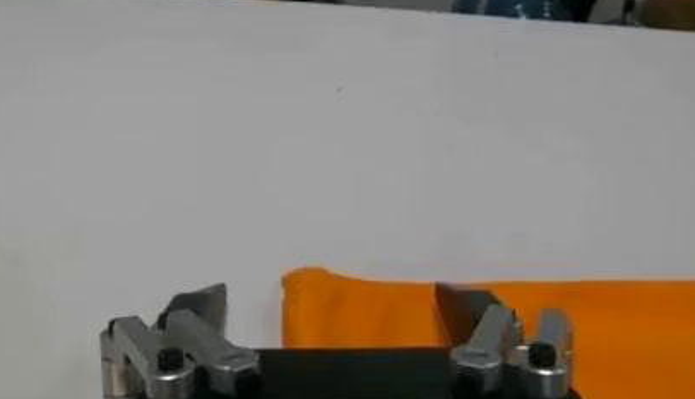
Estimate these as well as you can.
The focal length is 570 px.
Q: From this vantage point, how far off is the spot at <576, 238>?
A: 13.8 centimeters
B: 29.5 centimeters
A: B
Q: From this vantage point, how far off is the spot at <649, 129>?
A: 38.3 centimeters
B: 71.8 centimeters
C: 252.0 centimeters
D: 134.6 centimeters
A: A
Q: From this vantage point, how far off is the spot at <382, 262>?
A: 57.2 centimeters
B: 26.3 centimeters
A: B
